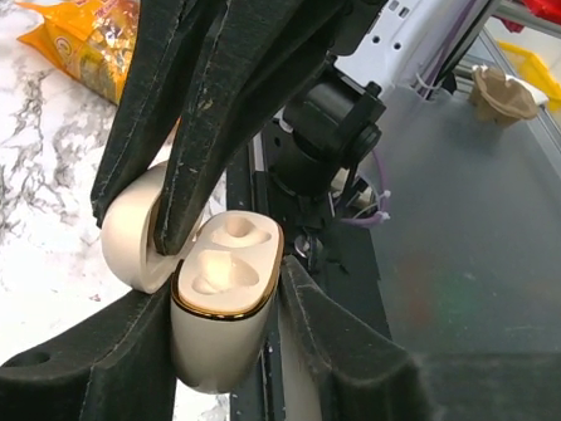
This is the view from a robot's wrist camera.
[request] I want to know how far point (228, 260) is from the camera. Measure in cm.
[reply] 11.8 cm
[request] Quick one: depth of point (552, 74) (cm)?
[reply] 294.9 cm
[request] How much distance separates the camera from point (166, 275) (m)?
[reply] 0.117 m
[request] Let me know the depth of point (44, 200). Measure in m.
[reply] 0.414 m
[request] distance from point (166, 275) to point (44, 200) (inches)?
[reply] 13.6 in
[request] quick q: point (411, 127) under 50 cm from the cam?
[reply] no
